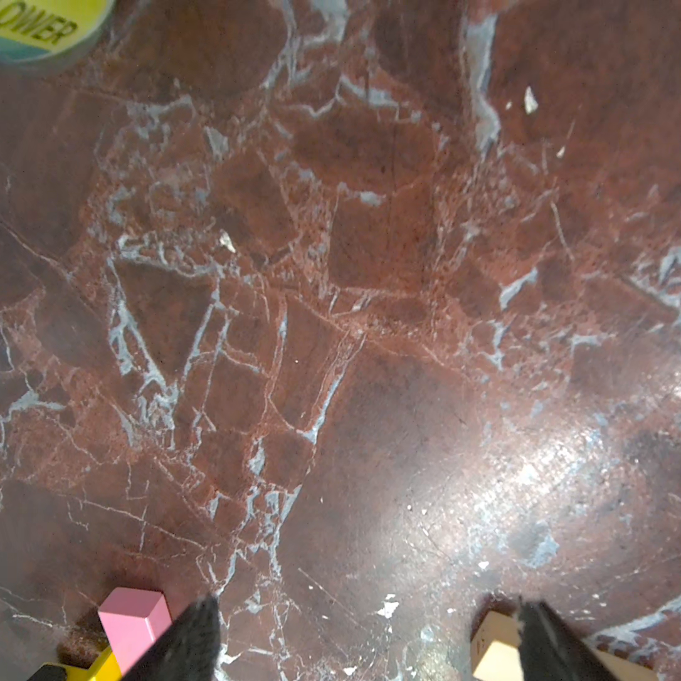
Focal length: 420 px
| jaw tips to the pink block forward along the gripper's pointing direction | 3 inches. |
| L/R offset from the jaws to the pink block | Left by 5 inches. |
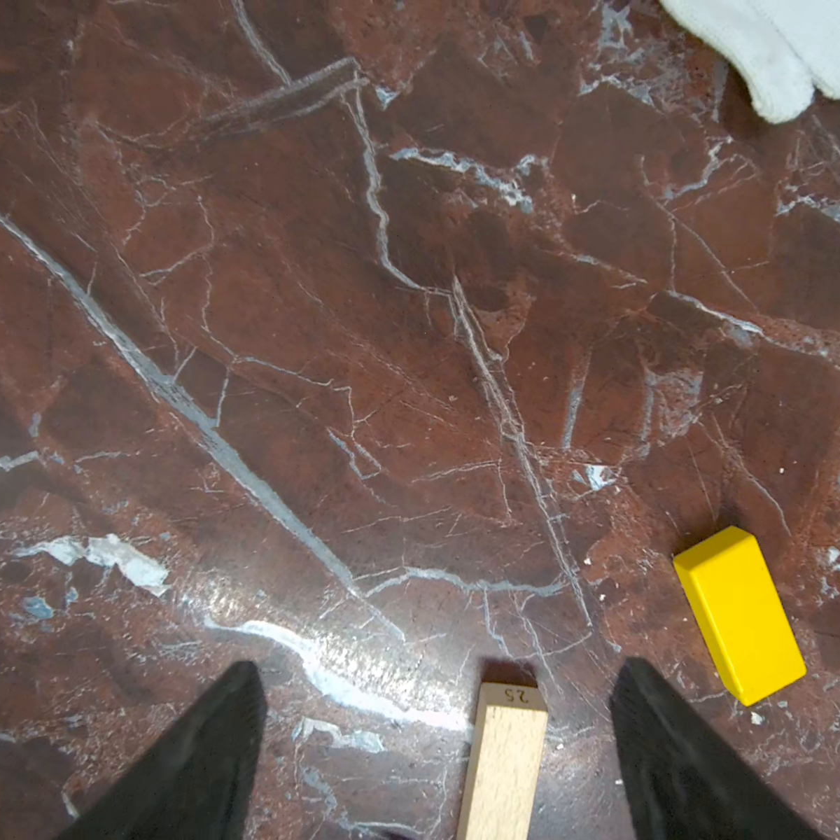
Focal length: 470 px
| jaw tips to the yellow block at pixel (724,570) forward along the gripper's pointing direction | 3 inches. |
| L/R offset from the jaws to the pale tan wooden block at pixel (505,754) | Right by 1 inch. |
